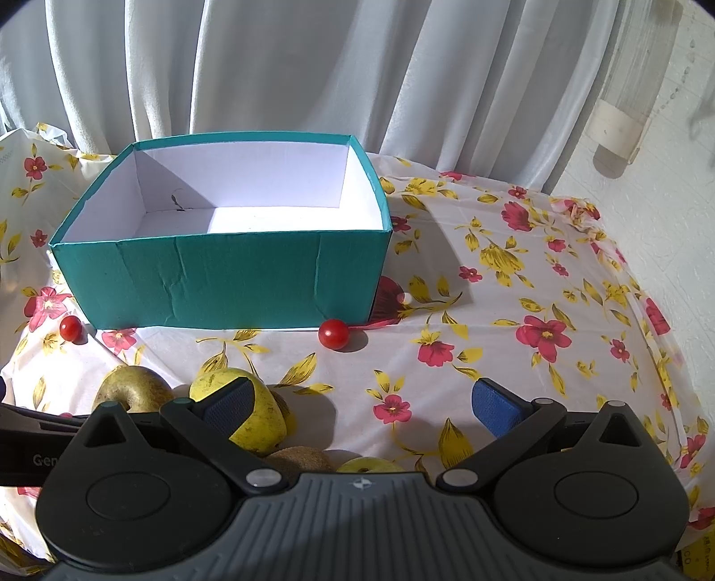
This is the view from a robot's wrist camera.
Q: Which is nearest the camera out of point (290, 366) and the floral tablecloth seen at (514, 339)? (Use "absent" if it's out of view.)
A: Point (290, 366) is the nearer one.
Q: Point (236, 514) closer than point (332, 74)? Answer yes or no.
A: Yes.
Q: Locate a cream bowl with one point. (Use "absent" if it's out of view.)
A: absent
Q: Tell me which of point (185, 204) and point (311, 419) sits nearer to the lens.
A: Point (311, 419) is the nearer one.
